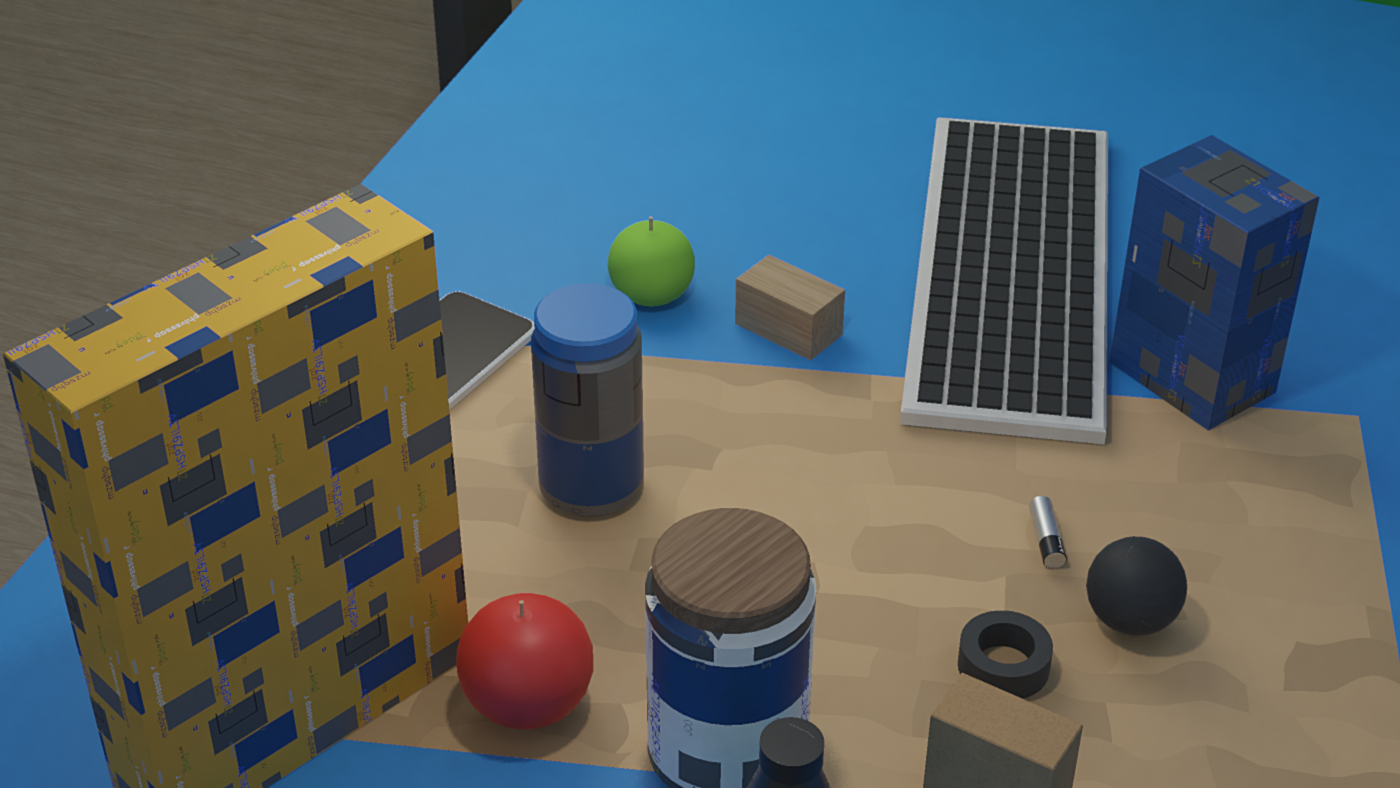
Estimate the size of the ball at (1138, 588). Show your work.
Actual size ≈ 5.6 cm
Edges: (1114, 541), (1159, 630)
Size in pixels = √((1159 − 1114)² + (630 − 541)²) = 100 px
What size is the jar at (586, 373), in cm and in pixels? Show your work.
Actual size ≈ 14.4 cm
Edges: (584, 283), (590, 515)
Size in pixels = √((590 − 584)² + (515 − 283)²) = 232 px
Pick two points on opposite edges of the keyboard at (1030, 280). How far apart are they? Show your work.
Actual size ≈ 12.9 cm
Edges: (918, 269), (1106, 288)
Size in pixels = √((1106 − 918)² + (288 − 269)²) = 189 px
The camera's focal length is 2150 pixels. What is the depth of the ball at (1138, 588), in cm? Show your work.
Distance = focal length × actual size ÷ size in pixels = 2150 × 5.6 ÷ 100 = 120.4 cm
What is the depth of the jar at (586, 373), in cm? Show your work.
Distance = focal length × actual size ÷ size in pixels = 2150 × 14.4 ÷ 232 = 133.4 cm
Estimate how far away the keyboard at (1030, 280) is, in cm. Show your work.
Distance = focal length × actual size ÷ size in pixels = 2150 × 12.9 ÷ 189 = 146.7 cm
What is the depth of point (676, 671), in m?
1.081
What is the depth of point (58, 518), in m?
1.010
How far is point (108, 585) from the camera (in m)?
0.999
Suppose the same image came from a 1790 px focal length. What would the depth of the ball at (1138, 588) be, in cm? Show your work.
Distance = focal length × actual size ÷ size in pixels = 1790 × 5.6 ÷ 100 = 100.2 cm
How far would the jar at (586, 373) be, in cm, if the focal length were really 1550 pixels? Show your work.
Distance = focal length × actual size ÷ size in pixels = 1550 × 14.4 ÷ 232 = 96.2 cm
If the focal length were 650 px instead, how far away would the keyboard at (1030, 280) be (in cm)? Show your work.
Distance = focal length × actual size ÷ size in pixels = 650 × 12.9 ÷ 189 = 44.4 cm
